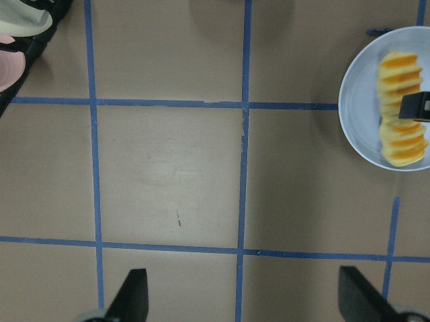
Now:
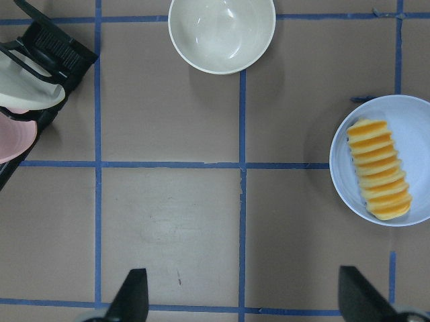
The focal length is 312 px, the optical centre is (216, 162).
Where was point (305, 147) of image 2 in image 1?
[313, 86]
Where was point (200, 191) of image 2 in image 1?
[200, 132]
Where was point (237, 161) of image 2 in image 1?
[240, 100]
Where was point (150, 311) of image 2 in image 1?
[149, 251]
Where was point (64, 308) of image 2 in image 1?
[65, 247]
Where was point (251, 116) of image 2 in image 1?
[256, 50]
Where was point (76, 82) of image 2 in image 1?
[65, 9]
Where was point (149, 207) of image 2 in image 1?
[147, 148]
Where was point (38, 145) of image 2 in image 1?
[29, 80]
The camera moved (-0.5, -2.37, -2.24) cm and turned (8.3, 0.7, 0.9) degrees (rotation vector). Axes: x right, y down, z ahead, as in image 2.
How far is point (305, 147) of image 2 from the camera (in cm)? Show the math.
Same point in image 1: (313, 86)
Lens distortion: small
Without the rotation = (313, 86) rotated by (-8.3, -0.7, -0.9) degrees = (306, 131)
Disparity in y = 131 - 147 = -16 px
Pixels from centre = 131 - 162 = -31 px
Depth = (focal length * move down - pixels from centre * move ahead) / disparity = (312 * (-2.37) - (-31) * (-2.24)) / (-16) = (-739.44 - 69.44) / (-16) = -808.88 / (-16) = 50.6 cm
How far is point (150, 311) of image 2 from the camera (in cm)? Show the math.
Same point in image 1: (149, 251)
Lens distortion: small
Without the rotation = (149, 251) rotated by (-8.3, -0.7, -0.9) degrees = (143, 304)
Disparity in x = 143 - 150 = -7 px, too small to triangulate
Estimated depth ≈ 52.0 cm
